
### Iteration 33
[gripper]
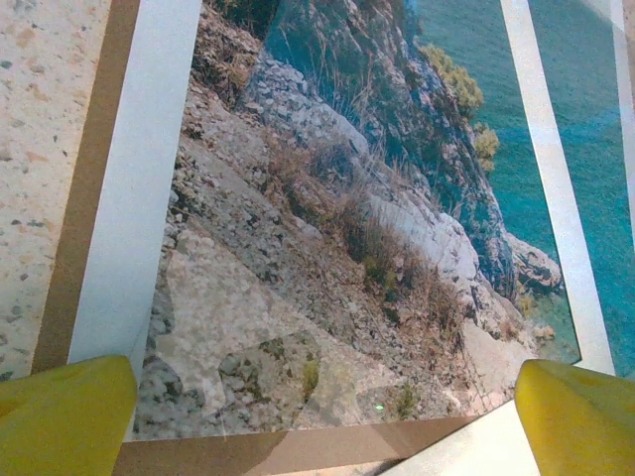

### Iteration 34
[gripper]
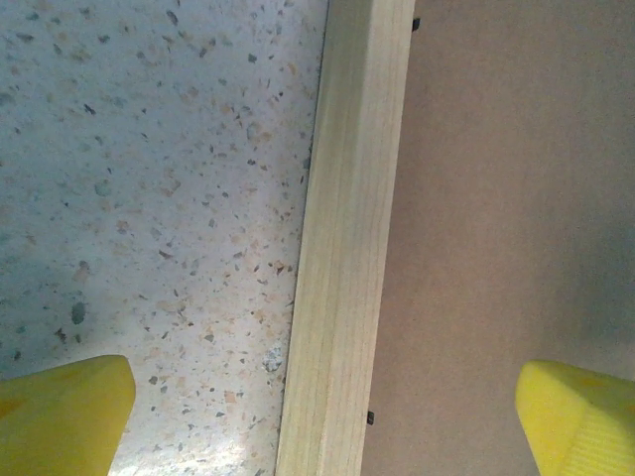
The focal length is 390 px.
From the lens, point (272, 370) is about 0.136 m away.
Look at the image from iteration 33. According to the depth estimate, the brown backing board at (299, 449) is 0.115 m from the camera.
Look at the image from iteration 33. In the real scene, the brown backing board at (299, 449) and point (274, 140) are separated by 0.096 m, point to point.
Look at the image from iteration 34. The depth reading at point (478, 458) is 0.205 m.
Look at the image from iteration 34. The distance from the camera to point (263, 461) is 0.137 m.
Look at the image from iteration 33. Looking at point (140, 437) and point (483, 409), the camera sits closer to point (140, 437).
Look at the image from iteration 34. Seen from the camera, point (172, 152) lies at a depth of 0.112 m.
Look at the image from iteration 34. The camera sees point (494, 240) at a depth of 0.199 m.
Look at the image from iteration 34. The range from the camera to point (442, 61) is 0.168 m.
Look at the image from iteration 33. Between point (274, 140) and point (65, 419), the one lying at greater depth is point (274, 140).
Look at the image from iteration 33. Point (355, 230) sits 0.136 m from the camera.
